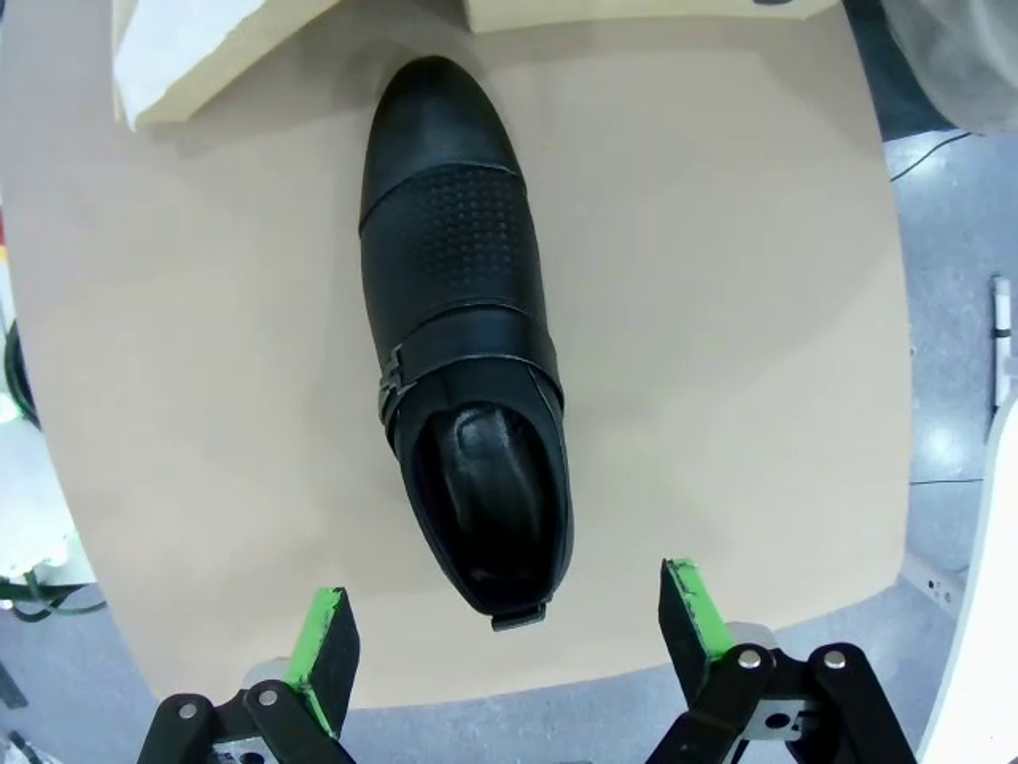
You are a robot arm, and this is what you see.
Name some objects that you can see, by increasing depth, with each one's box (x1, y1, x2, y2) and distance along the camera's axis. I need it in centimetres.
beige foam block: [111, 0, 339, 126], 20.5 cm
black leather shoe: [359, 57, 573, 629], 21.1 cm
beige foam block: [0, 0, 910, 707], 29.6 cm
white marker: [993, 277, 1013, 407], 116.8 cm

